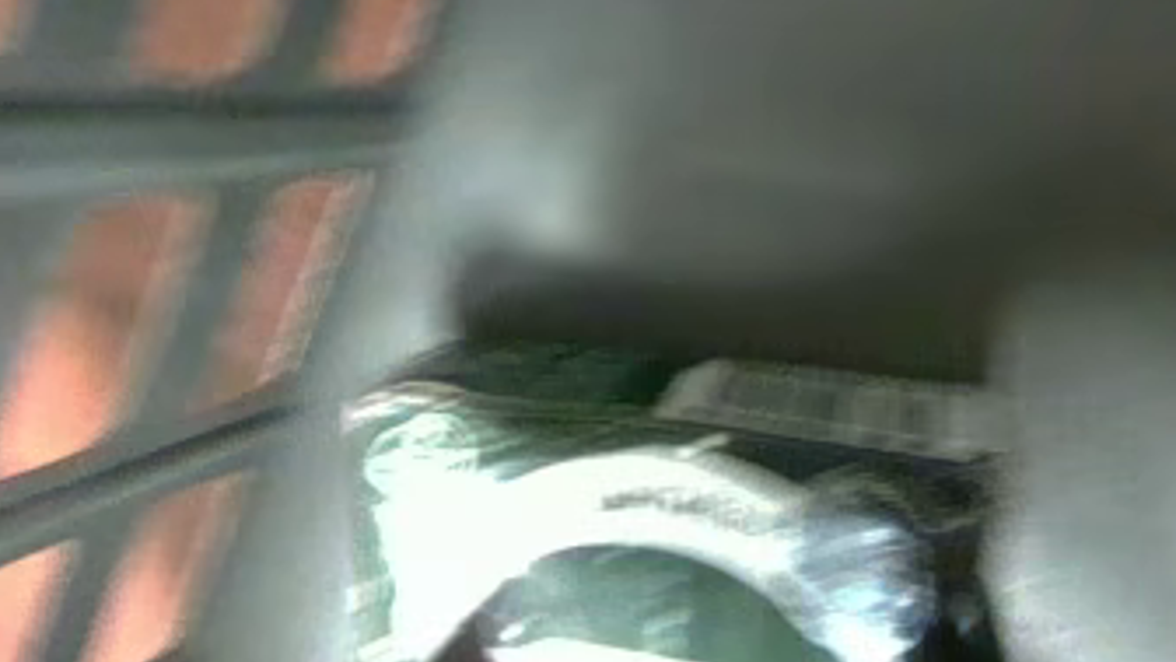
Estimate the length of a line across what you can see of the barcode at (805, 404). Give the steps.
Physical size ≈ 3.3 cm
Edges: (669, 387), (988, 427)
Size in the image = √((988 − 669)² + (427 − 387)²) = 321 px
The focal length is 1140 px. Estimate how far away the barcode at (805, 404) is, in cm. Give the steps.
Depth = focal length × physical size / size in the image = 1140 × 3.3 / 321 = 11.7 cm
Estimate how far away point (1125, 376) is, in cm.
12.2
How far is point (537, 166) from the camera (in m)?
0.131
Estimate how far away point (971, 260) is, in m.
0.123
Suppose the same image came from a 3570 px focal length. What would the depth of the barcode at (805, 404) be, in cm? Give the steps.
Depth = focal length × physical size / size in the image = 3570 × 3.3 / 321 = 36.7 cm
